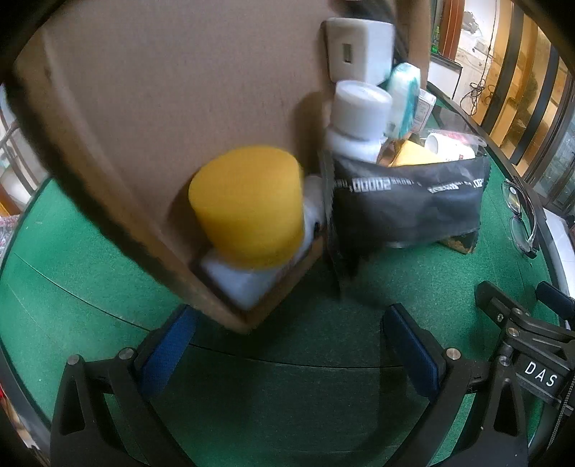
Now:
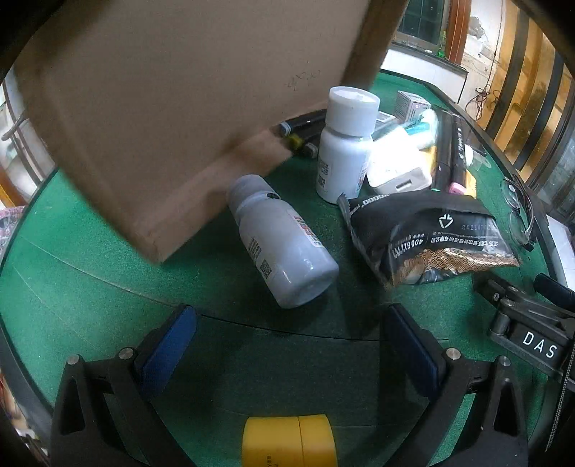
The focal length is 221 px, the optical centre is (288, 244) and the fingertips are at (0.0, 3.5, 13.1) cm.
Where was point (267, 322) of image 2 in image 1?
[262, 353]
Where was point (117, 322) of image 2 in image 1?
[111, 350]
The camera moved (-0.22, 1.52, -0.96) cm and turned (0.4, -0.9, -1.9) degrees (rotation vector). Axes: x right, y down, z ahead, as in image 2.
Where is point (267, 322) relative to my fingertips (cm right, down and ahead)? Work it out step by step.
In image 1: (262, 353)
Lens distortion: too large to triangulate
Depth: about 11.5 cm
Right of the camera: about -1.2 cm
Down from the camera: about 4.3 cm
Offset = (right, down, depth) - fingertips = (-1.2, 4.3, 11.5) - (0.0, 3.5, 13.1) = (-1.2, 0.8, -1.6) cm
Would closing now pinch that exact spot? yes
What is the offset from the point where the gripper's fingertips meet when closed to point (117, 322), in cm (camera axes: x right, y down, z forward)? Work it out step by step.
In image 1: (111, 350)
Lens distortion: too large to triangulate
Depth: about 11.2 cm
Right of the camera: about -11.9 cm
Down from the camera: about 5.5 cm
Offset = (right, down, depth) - fingertips = (-11.9, 5.5, 11.2) - (0.0, 3.5, 13.1) = (-11.9, 2.0, -1.9) cm
Would closing now pinch that exact spot? no
